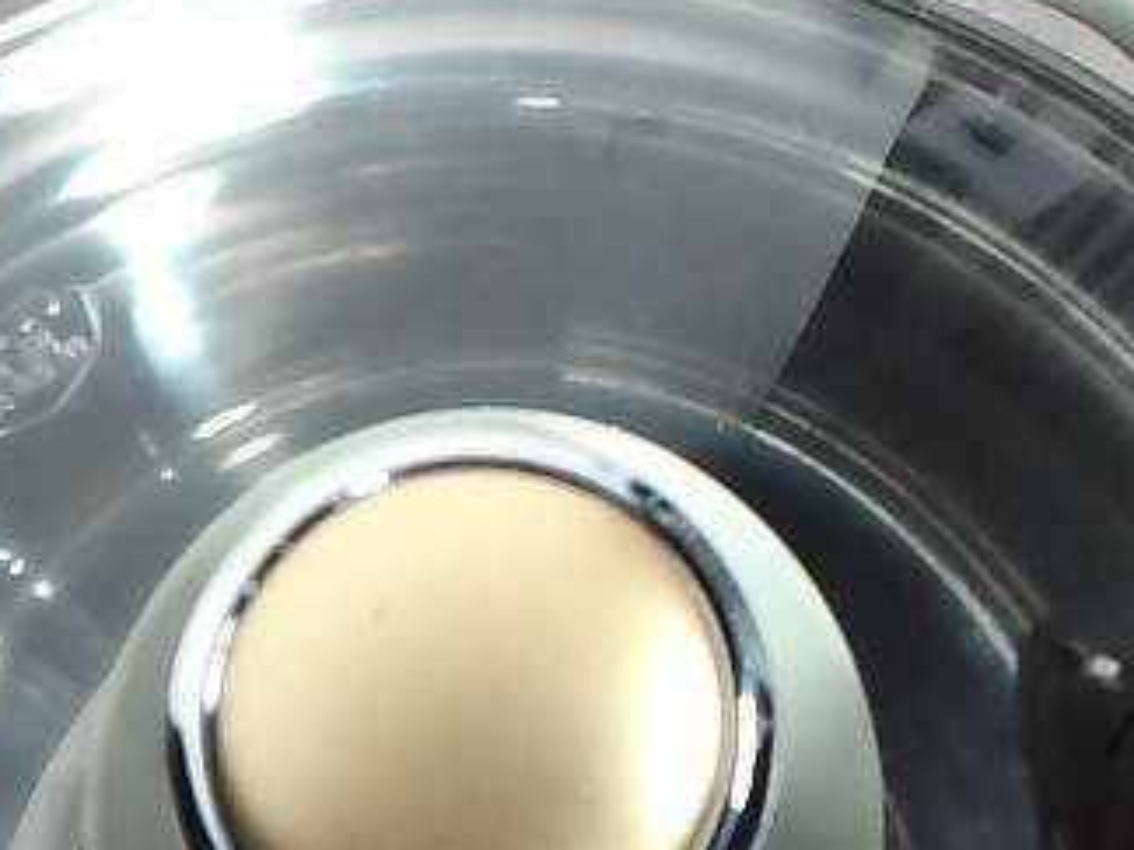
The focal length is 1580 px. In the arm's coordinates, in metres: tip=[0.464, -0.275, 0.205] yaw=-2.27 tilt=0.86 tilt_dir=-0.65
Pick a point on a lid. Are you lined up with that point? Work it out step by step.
Lid: at (747, 208)
Spot straight below the gripper: (486, 680)
Offset right in the image ≈ 0.033 m
Offset up in the image ≈ 0.091 m
Image right, in the arm's axes = (cos(yaw), sin(yaw)) = (cos(-2.27), sin(-2.27)) = (-0.644, -0.765)
Image up, in the arm's axes = (-sin(yaw), cos(yaw)) = (0.765, -0.644)
Move = offset right · image right + offset up · image up = 0.033 · (-0.644, -0.765) + 0.091 · (0.765, -0.644) = (0.048, -0.084) m
Goal = tip + move = (0.464, -0.275) + (0.048, -0.084) = (0.512, -0.359) m
Distance to move = √(0.048² + (-0.084)²) = 0.097 m
Lined up (within 0.02 m)? 0.097 ≥ 0.02, so no
